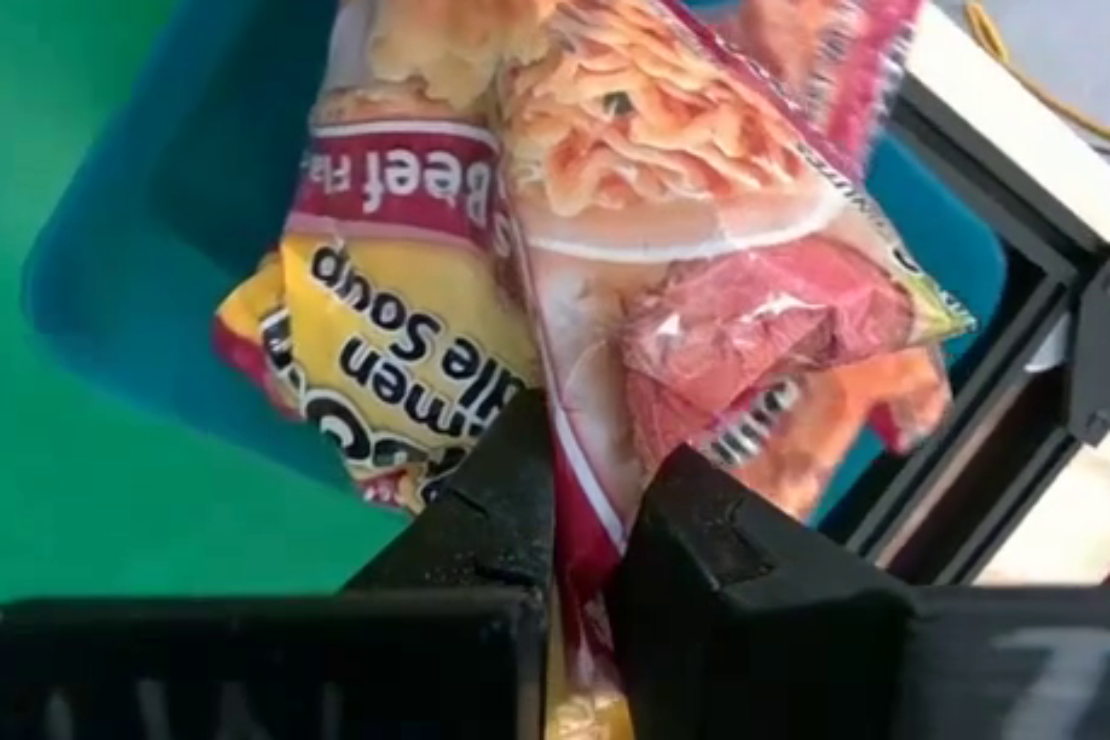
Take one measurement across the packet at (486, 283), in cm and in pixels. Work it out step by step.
Actual size ≈ 8.2 cm
Endpoints: (331, 437), (731, 44)
Size in the image = √((731 - 331)² + (437 - 44)²) = 561 px
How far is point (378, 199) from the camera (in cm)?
11.7
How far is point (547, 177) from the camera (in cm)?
9.2
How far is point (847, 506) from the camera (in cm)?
29.7
